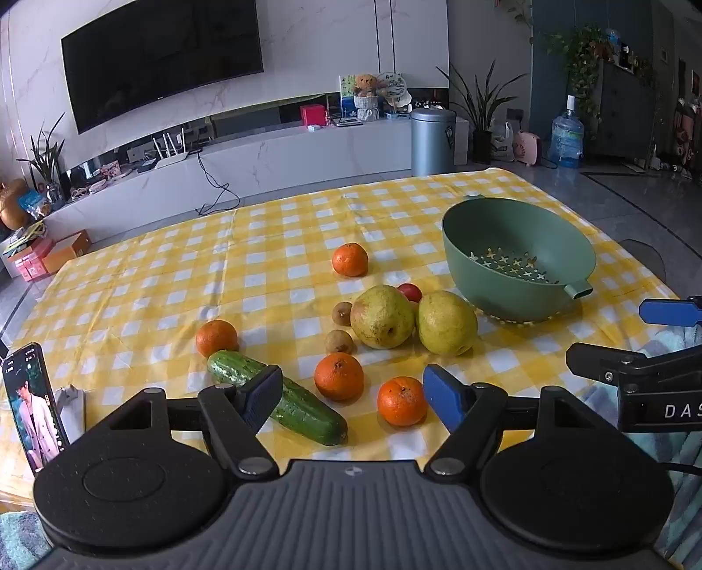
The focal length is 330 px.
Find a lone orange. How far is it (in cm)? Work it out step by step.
Position in the image: (349, 259)
Opposite edges: (331, 260), (368, 260)
Size in pixels = 368 - 331 = 37 px
Physical size ≈ 4.7 cm
Distance from the camera = focal length · physical size / size in pixels = 330 · 4.7 / 37 = 41.9 cm
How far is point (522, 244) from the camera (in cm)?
42.4
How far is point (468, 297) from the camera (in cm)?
35.0
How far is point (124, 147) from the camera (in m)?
1.527
